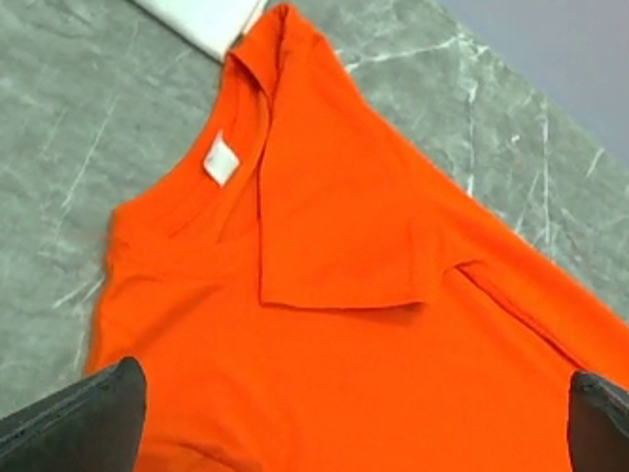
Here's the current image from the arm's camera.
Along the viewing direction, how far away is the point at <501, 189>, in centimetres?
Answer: approximately 66.4 centimetres
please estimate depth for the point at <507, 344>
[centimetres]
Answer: approximately 58.1 centimetres
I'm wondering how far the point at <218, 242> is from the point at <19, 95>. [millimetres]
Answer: approximately 139 millimetres
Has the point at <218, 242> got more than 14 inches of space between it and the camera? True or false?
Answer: true
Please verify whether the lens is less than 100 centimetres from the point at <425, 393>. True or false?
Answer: true
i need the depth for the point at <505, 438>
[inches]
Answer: approximately 21.3 inches
